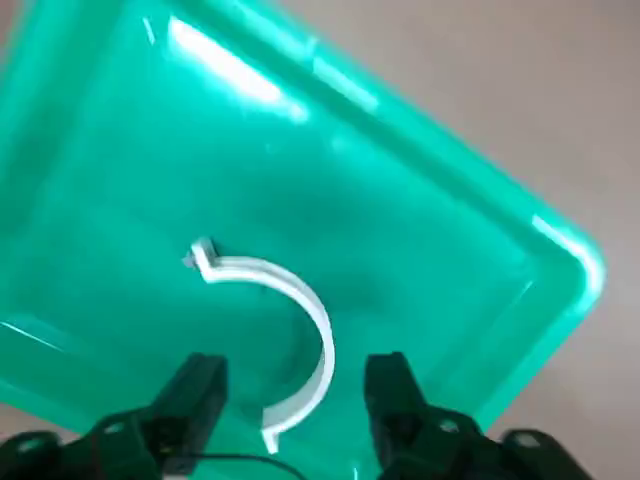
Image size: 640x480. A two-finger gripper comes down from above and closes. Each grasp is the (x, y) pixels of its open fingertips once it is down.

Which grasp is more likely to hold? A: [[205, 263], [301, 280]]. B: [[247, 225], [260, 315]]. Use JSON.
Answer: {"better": "B", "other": "too_narrow"}

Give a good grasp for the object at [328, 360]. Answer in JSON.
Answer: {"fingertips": [[303, 331], [346, 319]]}

